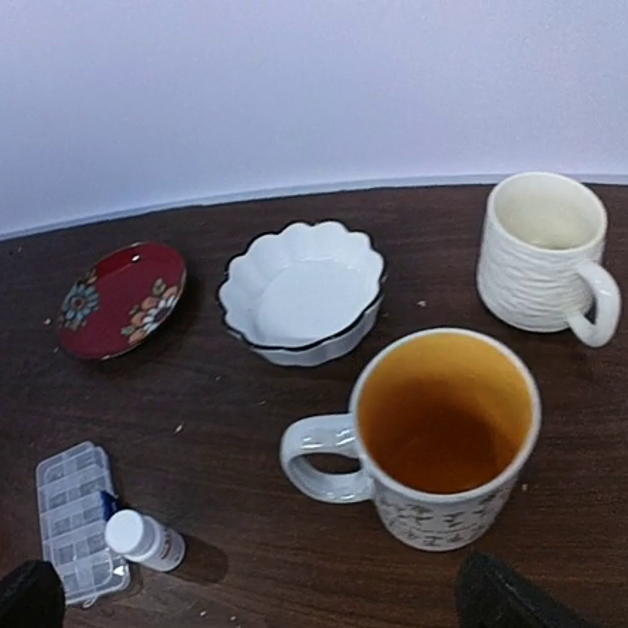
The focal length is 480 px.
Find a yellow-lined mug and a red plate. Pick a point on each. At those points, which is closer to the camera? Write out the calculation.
Yellow-lined mug: pixel (440, 423), depth ≈ 28.6 cm
Red plate: pixel (126, 296), depth ≈ 49.7 cm
Depths: 28.6 < 49.7
Answer: yellow-lined mug
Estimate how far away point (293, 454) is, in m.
0.239
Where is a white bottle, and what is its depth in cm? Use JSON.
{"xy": [136, 536], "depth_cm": 27.6}
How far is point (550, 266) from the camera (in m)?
0.277
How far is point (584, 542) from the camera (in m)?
0.232
